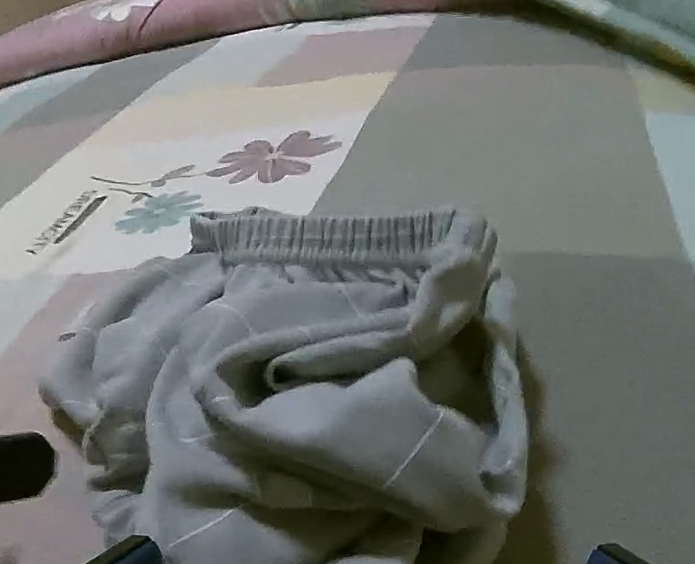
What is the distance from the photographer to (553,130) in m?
0.504

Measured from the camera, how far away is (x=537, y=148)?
480 mm

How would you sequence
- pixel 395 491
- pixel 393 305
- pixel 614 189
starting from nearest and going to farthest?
pixel 395 491, pixel 393 305, pixel 614 189

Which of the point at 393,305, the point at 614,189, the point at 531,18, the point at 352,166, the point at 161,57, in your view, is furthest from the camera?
the point at 161,57

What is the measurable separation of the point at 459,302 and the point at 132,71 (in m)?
0.912

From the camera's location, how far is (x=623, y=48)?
26.52 inches

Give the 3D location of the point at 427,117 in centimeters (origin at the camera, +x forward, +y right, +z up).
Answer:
(56.2, 6.8, 14.5)

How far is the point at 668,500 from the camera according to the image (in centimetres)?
21.9

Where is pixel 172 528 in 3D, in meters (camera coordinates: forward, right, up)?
(0.194, -0.057, -0.077)

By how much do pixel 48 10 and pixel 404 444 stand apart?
2.941 meters

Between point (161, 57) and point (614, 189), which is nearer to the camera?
point (614, 189)

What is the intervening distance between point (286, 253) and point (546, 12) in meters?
0.753

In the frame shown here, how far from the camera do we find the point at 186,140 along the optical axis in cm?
63.8

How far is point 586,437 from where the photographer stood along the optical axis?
0.252 meters

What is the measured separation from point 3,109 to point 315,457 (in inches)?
42.86

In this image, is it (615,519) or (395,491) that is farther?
(615,519)

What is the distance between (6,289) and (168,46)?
737 mm

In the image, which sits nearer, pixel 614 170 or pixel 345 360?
pixel 345 360

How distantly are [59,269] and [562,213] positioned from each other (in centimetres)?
35.5

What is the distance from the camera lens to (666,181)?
416mm

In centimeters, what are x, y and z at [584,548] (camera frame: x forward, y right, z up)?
(21.1, 8.5, -9.3)

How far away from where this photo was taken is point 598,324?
0.306 meters

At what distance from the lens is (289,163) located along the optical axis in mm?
532
